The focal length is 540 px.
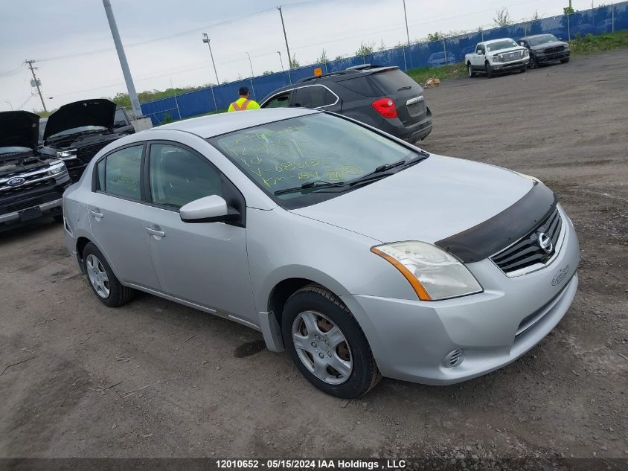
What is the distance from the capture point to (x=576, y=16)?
34768 mm

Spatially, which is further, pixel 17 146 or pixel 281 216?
pixel 17 146

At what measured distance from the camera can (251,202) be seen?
11.1 feet

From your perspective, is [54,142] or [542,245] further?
[54,142]

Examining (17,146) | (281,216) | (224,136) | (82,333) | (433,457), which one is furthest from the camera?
(17,146)

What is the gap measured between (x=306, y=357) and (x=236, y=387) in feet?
1.88

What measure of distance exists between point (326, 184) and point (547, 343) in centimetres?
175

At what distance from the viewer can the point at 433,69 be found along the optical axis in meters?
36.2

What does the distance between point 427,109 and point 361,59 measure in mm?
29907

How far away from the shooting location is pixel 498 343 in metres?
2.76

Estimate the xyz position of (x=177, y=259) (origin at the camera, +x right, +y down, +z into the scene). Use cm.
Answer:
(-99, 17, 395)

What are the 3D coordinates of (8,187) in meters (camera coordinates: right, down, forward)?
(-4.79, -0.76, 8.51)

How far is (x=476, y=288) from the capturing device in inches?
107

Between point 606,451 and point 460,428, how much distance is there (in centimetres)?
67

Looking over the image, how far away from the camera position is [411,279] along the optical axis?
2705 mm

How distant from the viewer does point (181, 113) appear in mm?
39100

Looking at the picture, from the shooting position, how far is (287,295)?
3.39m

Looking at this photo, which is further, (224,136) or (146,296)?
(146,296)

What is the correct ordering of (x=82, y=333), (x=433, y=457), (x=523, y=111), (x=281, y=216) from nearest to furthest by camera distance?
1. (x=433, y=457)
2. (x=281, y=216)
3. (x=82, y=333)
4. (x=523, y=111)

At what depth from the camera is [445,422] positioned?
2.93 meters

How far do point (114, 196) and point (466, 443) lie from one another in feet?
11.4

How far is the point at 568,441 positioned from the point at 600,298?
5.24 ft

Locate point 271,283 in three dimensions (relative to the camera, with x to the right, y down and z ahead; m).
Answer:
(-0.25, 0.29, 3.26)
